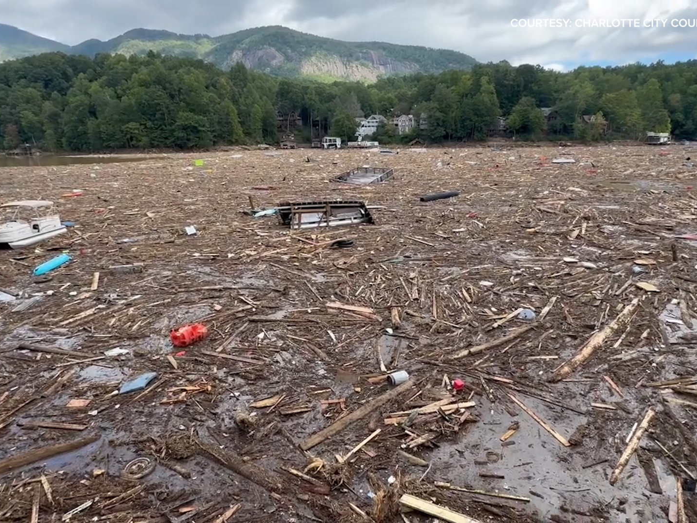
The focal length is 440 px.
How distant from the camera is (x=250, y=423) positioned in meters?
4.63

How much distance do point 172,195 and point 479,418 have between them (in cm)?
1907

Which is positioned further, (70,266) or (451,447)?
(70,266)

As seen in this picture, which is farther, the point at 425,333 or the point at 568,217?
the point at 568,217

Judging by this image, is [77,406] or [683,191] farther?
[683,191]

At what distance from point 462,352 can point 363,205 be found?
9.14 metres

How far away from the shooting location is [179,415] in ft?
16.2

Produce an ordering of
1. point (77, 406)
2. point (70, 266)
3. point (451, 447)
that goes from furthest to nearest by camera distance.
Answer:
point (70, 266) > point (77, 406) > point (451, 447)

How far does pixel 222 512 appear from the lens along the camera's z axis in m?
3.65

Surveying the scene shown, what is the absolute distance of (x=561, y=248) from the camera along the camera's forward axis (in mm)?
10787

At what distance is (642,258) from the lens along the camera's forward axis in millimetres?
9634

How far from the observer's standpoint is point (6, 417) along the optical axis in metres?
5.05

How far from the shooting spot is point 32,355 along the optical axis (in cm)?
641

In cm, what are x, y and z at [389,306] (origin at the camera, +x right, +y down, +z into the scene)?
(74, 79, 775)

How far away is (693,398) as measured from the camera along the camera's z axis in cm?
473

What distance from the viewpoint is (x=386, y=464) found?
4074 mm

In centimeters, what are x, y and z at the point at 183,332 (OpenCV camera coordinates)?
(-236, 103, 651)

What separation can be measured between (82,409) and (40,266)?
20.4 feet

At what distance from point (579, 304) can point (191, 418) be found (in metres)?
6.33

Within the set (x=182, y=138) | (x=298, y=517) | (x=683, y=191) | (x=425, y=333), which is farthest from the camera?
(x=182, y=138)

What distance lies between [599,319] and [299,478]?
5.43 metres

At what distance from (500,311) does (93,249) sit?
10102 mm

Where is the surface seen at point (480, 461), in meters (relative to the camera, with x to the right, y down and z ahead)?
(1.26, 1.90, 4.07)
